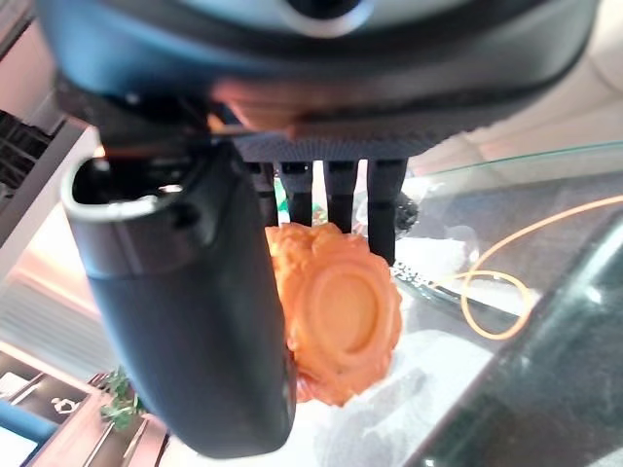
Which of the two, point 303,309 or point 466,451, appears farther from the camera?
point 466,451

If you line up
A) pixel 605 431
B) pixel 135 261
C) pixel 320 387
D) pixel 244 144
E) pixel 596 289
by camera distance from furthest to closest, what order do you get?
pixel 596 289
pixel 605 431
pixel 320 387
pixel 244 144
pixel 135 261

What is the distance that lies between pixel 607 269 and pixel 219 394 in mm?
244

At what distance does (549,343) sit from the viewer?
0.632 feet

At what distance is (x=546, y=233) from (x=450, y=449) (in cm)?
19.0

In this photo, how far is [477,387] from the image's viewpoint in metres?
0.22

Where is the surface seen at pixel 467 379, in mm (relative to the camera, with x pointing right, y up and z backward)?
(126, -107, -233)

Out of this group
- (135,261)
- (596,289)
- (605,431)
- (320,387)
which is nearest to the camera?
(135,261)

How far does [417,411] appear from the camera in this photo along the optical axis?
26.1 cm

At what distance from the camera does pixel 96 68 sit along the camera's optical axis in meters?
0.05

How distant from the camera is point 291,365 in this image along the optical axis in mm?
102

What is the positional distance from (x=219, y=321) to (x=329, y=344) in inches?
2.70

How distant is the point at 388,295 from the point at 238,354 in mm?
89

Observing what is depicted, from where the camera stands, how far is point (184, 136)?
55mm

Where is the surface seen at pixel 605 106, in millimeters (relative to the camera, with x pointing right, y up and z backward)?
(420, 194, -406)

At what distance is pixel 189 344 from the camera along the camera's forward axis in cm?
6.1

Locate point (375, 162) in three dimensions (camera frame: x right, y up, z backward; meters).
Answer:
(0.025, 0.031, -0.110)

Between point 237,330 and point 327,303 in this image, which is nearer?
point 237,330

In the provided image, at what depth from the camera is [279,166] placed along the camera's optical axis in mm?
126

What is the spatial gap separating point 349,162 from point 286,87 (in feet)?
0.25

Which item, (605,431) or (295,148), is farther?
(605,431)

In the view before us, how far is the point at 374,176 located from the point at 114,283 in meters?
0.10

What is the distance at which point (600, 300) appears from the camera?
0.18 metres
